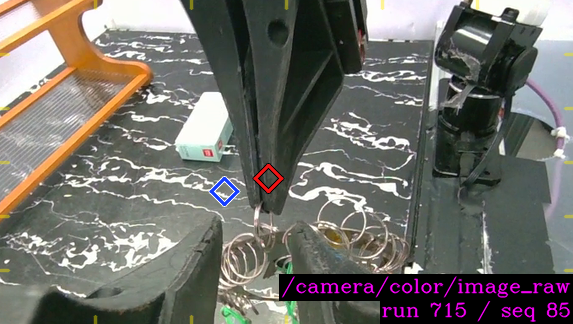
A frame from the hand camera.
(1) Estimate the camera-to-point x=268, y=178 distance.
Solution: 16.1 centimeters
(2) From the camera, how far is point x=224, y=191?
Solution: 43.7 centimeters
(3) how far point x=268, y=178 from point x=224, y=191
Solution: 28.6 centimeters
